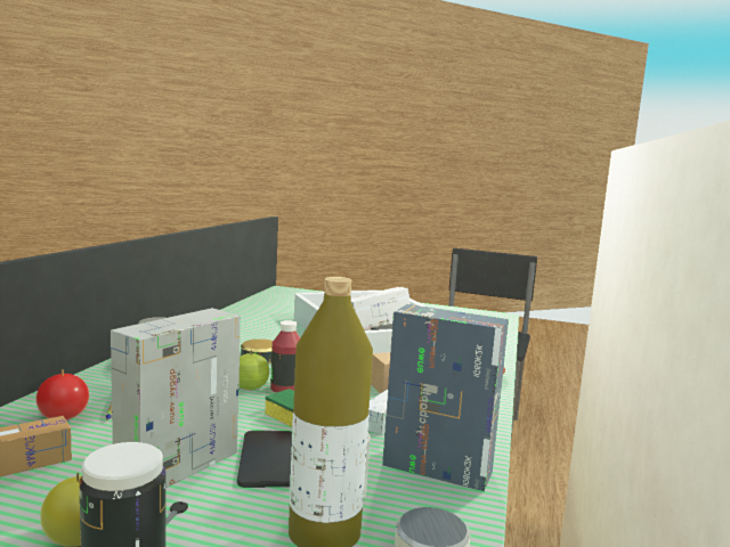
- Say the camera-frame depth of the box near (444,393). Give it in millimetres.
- about 839 mm
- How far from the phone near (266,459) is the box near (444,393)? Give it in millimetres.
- about 276 mm
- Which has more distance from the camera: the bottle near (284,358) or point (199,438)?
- the bottle near (284,358)
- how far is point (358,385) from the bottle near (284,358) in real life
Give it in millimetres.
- about 493 mm
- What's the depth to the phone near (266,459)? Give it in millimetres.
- about 872 mm
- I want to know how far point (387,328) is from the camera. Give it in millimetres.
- about 1408 mm
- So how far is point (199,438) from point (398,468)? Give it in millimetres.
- about 290 mm
